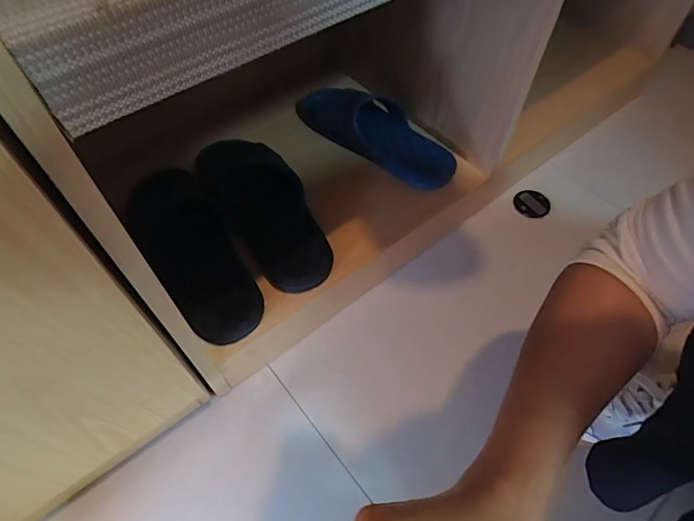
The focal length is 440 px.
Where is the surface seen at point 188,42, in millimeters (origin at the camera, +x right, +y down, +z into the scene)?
(-83, -114, 229)

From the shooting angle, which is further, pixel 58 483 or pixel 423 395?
pixel 423 395

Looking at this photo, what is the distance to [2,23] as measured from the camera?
191mm

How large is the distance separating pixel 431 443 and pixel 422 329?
0.153 m

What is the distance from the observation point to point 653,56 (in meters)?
0.859

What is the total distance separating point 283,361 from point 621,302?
1.343ft

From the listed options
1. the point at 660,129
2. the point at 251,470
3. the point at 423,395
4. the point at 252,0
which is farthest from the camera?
the point at 660,129

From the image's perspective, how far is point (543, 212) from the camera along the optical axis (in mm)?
737

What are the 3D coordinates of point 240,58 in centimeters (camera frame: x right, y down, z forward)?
(-6.2, -11.8, 25.6)

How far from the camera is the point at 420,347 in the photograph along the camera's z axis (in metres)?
0.601

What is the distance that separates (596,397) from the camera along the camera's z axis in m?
0.266

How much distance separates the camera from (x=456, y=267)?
2.223 feet

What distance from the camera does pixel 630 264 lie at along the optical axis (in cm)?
28.5

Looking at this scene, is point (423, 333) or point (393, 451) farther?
point (423, 333)

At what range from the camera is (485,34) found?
603 millimetres

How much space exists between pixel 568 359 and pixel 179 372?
1.115 ft

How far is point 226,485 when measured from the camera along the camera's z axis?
49.9cm

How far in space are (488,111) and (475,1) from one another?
172 millimetres

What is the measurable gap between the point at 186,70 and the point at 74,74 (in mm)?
55

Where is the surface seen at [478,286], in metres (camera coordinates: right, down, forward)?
(0.200, 0.039, 0.665)

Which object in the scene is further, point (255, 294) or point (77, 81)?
point (255, 294)

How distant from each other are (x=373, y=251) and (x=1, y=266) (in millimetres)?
422

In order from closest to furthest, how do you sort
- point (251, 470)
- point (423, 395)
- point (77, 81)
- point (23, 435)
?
point (77, 81), point (23, 435), point (251, 470), point (423, 395)
